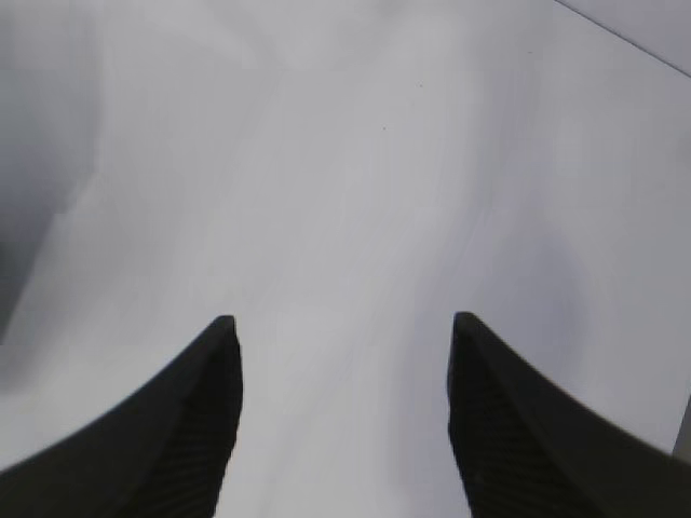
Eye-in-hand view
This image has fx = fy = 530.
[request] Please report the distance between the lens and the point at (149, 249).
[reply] roughly 37.1 centimetres
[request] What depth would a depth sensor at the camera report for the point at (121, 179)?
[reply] roughly 36.8 centimetres
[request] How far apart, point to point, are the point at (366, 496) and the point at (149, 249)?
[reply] roughly 24.1 centimetres
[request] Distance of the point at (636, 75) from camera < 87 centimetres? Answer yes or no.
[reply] yes
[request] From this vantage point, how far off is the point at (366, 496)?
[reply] roughly 39.7 centimetres
